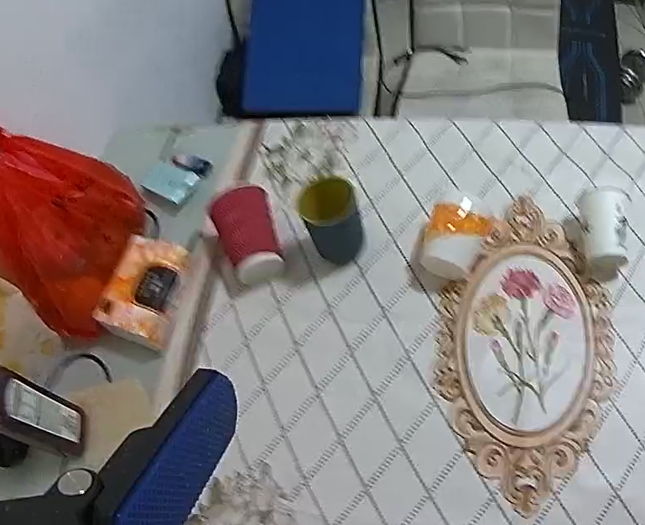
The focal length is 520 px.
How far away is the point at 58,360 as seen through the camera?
0.69 meters

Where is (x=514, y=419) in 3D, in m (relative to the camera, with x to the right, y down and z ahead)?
(0.208, 0.182, 0.531)

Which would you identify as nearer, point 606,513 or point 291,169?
point 606,513

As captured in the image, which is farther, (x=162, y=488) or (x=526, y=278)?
(x=526, y=278)

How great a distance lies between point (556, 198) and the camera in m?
0.66

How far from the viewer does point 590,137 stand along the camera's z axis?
69.7cm

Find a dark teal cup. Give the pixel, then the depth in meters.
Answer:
[330,217], 0.643 meters

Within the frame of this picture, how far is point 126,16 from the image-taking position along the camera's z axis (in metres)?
0.91

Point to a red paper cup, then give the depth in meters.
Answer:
(246, 231), 0.659 meters

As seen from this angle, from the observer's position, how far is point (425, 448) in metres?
0.54

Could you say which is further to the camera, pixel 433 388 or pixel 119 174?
pixel 119 174

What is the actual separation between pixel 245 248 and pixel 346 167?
0.700 feet

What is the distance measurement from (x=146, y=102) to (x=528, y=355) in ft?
2.99

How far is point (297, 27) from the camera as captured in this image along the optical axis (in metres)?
1.19

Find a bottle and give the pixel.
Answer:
(19,406)

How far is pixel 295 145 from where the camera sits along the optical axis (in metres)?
0.81

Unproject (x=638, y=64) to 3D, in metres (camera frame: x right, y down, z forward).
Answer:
(1.208, -0.775, 1.610)

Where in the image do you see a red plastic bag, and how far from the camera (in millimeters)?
(37, 204), 621 millimeters

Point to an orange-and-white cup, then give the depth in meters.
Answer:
(453, 236), 0.592 meters

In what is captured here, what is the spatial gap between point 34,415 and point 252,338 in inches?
12.06

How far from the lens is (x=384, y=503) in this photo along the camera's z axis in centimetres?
51.9

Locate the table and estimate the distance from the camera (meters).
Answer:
(355, 406), 0.582 meters

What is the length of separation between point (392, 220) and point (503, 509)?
0.40 metres
